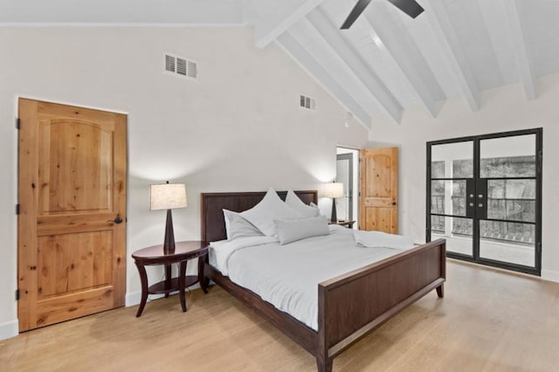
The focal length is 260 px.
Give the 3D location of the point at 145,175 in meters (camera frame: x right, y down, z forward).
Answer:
(-1.55, -0.13, 3.02)

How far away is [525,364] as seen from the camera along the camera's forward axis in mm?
1937

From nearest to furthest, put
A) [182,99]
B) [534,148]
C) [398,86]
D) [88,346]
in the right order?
[88,346], [182,99], [534,148], [398,86]

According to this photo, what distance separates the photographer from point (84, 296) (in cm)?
265

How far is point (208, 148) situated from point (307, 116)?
205 cm

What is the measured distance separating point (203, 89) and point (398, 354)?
3.54 m

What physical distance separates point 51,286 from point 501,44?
598cm

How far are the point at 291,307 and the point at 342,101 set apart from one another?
4391mm

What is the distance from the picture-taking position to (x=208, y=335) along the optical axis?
7.64 ft

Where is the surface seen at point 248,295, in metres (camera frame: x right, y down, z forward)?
(-0.29, 1.04, 2.47)

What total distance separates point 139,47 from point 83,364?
3074 mm

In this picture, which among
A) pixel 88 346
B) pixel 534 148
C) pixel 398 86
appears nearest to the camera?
pixel 88 346

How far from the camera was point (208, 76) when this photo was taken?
3.52 m

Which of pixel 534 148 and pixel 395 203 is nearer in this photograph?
pixel 534 148

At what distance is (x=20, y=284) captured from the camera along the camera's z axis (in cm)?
235

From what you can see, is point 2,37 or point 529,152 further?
point 529,152

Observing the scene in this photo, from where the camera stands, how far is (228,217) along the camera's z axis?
3361 millimetres

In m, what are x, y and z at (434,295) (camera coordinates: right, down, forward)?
(1.84, 1.30, 3.11)

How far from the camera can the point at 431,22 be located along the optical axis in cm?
316

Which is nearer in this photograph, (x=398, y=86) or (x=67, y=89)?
(x=67, y=89)

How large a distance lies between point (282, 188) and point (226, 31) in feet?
8.00

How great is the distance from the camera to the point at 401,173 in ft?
17.8

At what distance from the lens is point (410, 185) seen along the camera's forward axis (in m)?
5.30
